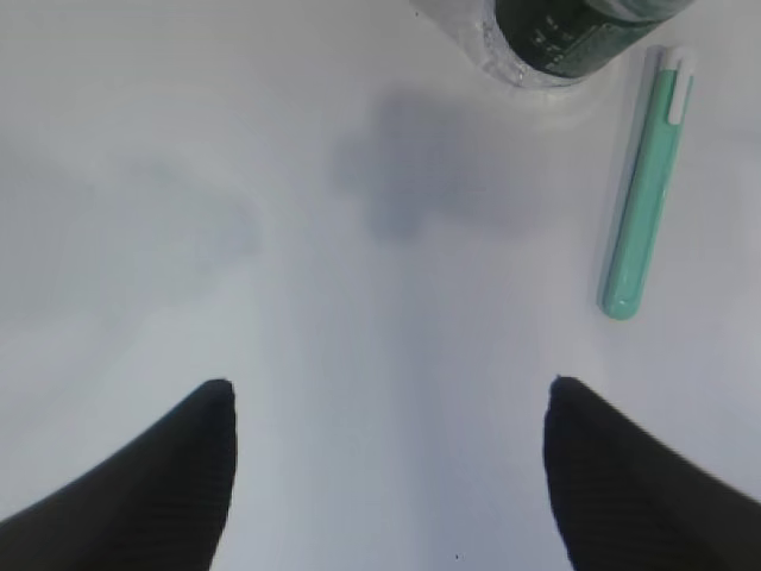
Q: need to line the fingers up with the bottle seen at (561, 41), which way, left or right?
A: right
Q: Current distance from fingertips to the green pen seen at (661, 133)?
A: 8.5 in
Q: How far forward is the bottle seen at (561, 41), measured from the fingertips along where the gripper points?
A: 5.1 in
